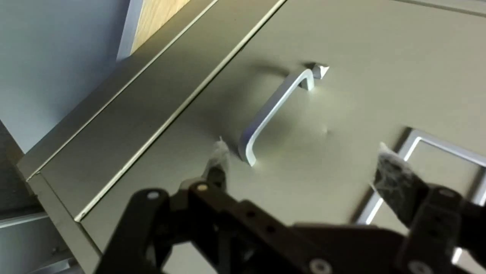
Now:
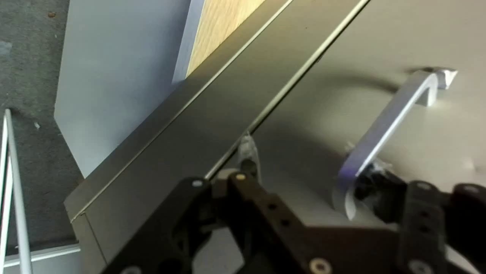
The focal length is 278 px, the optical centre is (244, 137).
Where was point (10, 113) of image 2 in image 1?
out of view
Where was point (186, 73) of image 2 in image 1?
[131, 51]
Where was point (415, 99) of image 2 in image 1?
[295, 85]
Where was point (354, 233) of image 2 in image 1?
on the gripper
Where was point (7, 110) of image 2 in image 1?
out of view
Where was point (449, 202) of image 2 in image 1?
on the gripper
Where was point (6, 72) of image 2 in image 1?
out of view
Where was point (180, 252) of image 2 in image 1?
on the gripper
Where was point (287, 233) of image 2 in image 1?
on the gripper
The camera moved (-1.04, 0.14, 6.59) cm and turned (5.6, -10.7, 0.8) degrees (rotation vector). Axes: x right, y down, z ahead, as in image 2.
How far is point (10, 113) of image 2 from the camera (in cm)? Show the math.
Match in image 1: out of view, so can't triangulate
Estimated depth ≈ 89.1 cm
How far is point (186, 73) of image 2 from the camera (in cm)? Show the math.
Match in image 1: (131, 51)
Lens distortion: small
Without the rotation = (131, 51) rotated by (-5.6, 10.7, -0.8) degrees = (189, 85)
Disparity in y = 85 - 73 = 12 px
Pixels from centre = 85 - 137 = -52 px
Depth = (focal length × move down - pixels from centre × move ahead) / disparity = (278 × 0.14 - (-52) × 6.59) / 12 = (38.92 - (-342.68)) / 12 = 381.6 / 12 = 31.8 cm
